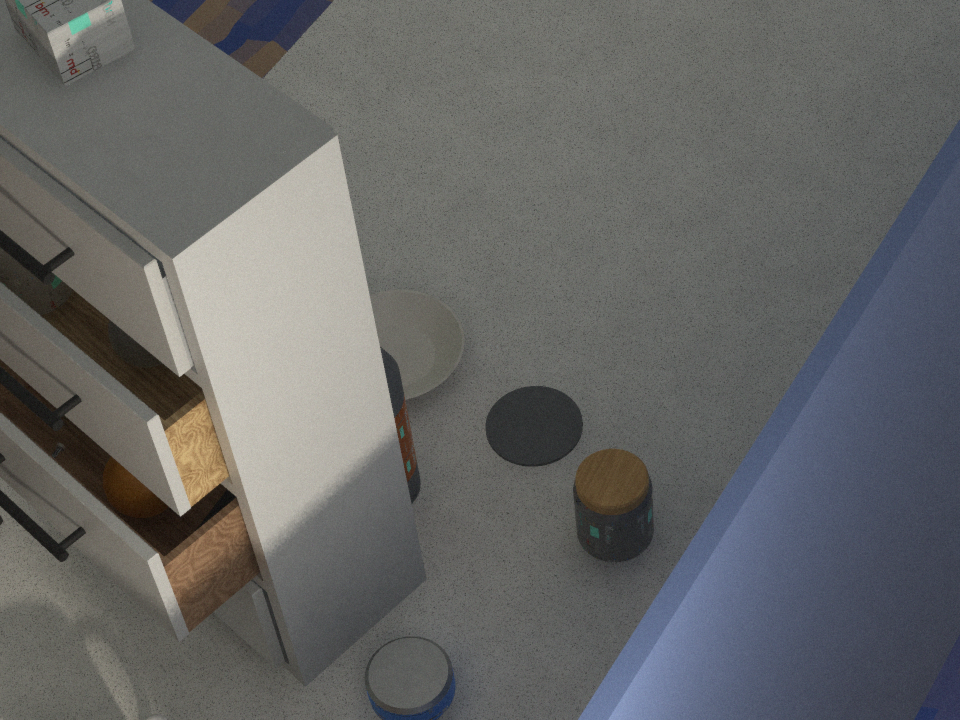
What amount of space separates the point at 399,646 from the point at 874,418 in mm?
507

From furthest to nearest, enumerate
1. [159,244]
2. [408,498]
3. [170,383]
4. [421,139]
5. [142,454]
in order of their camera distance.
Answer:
[421,139] > [408,498] > [170,383] > [142,454] > [159,244]

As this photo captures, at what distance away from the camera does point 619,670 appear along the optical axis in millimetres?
1573

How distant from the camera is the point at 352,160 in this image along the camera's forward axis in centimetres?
243.6

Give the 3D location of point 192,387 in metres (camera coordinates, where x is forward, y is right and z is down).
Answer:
(1.820, -0.255, 0.024)

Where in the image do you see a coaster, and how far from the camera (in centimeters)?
(534, 426), 216.5 centimeters

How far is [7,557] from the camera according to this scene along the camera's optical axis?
212.5cm

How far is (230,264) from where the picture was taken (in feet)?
5.10

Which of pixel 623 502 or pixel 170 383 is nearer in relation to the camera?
pixel 170 383

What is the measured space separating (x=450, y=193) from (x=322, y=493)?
649 millimetres

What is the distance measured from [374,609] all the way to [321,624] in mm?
78

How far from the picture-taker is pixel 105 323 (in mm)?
1875

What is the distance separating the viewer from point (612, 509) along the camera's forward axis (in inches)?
78.02

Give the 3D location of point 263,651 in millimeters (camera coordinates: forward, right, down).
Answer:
(1986, -210, 282)

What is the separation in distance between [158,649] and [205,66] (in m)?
0.67

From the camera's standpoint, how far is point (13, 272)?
183.1cm

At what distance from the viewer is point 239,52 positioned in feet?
13.01

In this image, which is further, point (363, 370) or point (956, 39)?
point (956, 39)
